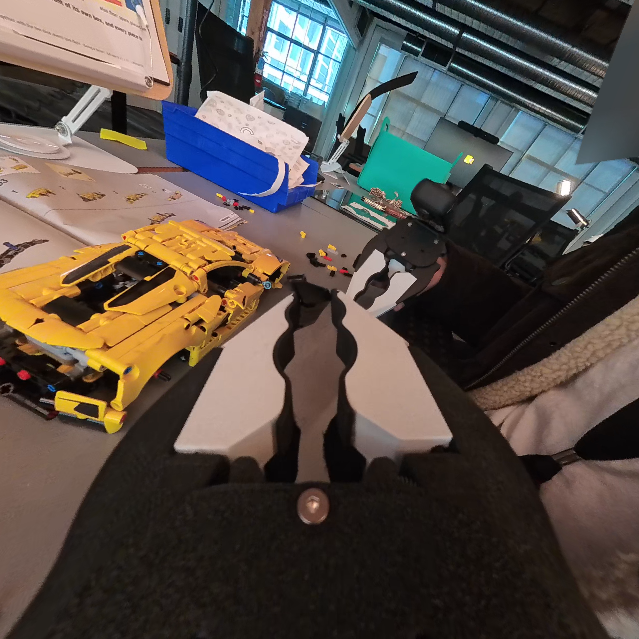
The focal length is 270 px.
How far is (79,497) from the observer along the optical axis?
136 mm

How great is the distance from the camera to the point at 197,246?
0.759ft

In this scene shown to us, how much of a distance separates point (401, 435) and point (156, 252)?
21.7cm

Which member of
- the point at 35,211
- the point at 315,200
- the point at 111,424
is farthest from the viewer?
the point at 315,200

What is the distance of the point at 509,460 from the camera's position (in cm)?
6.1

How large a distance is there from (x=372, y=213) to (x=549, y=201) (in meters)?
0.698

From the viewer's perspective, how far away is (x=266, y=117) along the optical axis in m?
0.631

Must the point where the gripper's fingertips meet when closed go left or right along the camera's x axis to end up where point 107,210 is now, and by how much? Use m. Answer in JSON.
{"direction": "left", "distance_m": 0.256}

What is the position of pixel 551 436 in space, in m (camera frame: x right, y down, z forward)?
(0.199, 0.100, 0.230)

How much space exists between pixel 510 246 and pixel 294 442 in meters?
1.250

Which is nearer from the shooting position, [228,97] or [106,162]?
[106,162]

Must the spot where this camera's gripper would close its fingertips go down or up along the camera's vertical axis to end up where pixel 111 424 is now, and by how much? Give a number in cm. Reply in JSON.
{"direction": "down", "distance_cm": 7.3}

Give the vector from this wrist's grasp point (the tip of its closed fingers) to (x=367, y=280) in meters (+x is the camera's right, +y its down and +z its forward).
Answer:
(0.061, -0.036, 0.192)

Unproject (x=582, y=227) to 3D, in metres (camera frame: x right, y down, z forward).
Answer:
(3.819, -1.342, 3.897)

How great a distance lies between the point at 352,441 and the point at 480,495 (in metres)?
0.033

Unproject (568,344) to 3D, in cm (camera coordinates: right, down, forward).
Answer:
(22.2, 2.2, 23.9)

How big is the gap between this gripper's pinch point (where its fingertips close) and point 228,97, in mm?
708

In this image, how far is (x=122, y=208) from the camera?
13.59 inches

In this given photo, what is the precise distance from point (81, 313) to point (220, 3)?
642.8cm

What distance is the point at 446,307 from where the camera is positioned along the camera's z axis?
1.375ft

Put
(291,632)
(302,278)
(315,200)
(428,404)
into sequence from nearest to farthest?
(291,632)
(428,404)
(302,278)
(315,200)

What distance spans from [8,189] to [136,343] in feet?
0.886

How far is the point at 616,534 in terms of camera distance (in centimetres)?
16.2

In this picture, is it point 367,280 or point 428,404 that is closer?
point 428,404

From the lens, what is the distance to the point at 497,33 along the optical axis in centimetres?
395.7

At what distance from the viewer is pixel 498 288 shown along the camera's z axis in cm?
40.1
